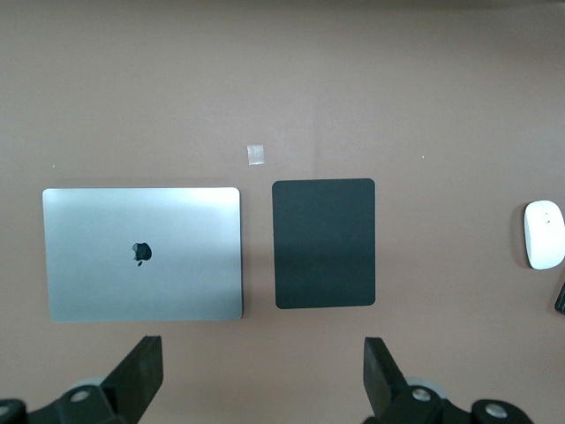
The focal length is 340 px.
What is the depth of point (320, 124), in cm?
53.3
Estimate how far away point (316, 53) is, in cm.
52.3
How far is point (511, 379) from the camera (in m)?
0.580
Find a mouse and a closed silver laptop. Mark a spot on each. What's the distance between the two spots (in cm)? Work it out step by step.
Mouse: pixel (544, 234), depth ≈ 54.7 cm
Closed silver laptop: pixel (146, 253), depth ≈ 53.3 cm
Gap in the image plane ≈ 63.6 cm
Depth gap = 54.7 − 53.3 = 1.4 cm
Distance = √(gap in the image plane² + depth gap²) = √(63.6² + 1.4²) = 63.6 cm
